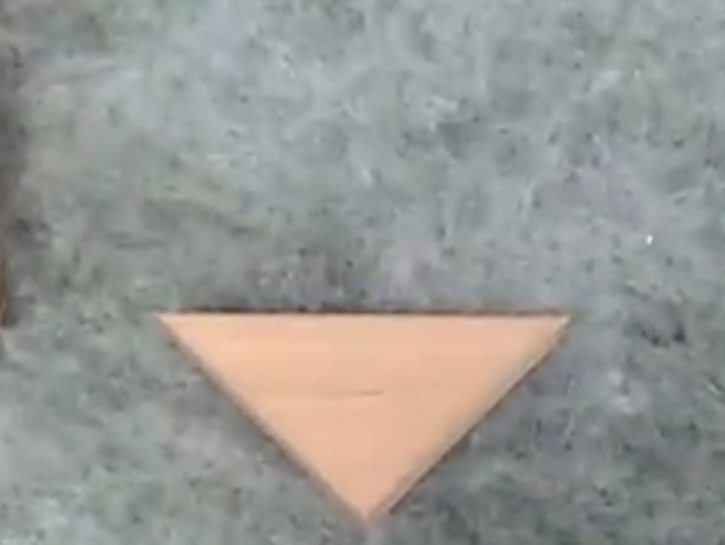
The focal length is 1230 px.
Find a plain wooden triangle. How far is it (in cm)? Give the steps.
Pixel: (363, 391)
Edge pixels: (361, 516), (363, 314)
Apparent size = sqrt((363 - 361)**2 + (516 - 314)**2) = 202 px
True size ~ 2.4 cm
Depth = focal length * true size / apparent size = 1230 * 2.4 / 202 = 14.6 cm
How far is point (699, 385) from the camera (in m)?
0.16
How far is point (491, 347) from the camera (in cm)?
14.9
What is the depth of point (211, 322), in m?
0.15
